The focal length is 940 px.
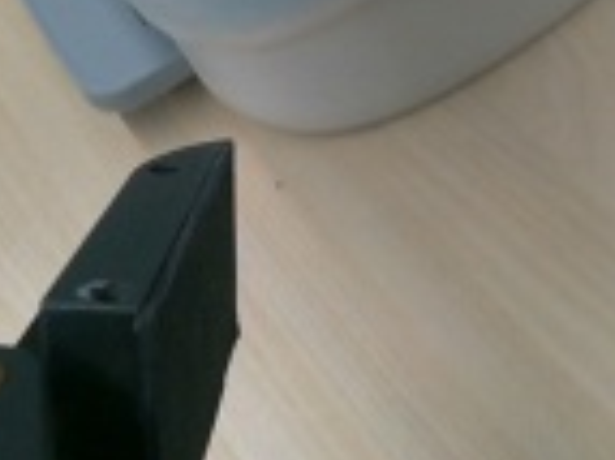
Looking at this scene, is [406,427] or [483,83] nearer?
[406,427]

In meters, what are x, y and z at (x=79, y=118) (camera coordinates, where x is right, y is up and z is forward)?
(-0.074, 0.037, 0.310)

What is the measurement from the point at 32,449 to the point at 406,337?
0.198m

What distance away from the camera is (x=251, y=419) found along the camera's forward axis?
25.5cm

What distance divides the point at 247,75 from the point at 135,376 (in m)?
0.192

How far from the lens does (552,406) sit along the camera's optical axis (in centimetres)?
23.9

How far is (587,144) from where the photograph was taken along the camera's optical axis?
0.268m

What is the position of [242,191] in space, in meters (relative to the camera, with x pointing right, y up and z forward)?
(-0.019, 0.012, 0.286)

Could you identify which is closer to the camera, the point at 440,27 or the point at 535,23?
the point at 440,27

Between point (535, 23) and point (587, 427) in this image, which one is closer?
point (587, 427)

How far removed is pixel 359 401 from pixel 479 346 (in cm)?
3.5

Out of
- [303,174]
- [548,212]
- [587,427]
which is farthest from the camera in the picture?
[303,174]

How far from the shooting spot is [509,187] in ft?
0.876

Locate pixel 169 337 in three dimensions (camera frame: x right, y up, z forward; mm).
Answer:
(-11, -9, 78)

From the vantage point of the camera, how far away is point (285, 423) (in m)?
0.252

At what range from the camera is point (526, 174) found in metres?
0.268

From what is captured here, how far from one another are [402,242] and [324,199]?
1.09 inches

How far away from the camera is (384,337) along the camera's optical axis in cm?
25.7

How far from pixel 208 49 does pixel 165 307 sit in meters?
0.184

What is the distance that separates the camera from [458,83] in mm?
280

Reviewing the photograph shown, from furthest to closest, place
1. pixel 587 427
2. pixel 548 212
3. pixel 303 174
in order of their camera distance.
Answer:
pixel 303 174, pixel 548 212, pixel 587 427

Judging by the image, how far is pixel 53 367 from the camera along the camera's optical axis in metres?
0.074
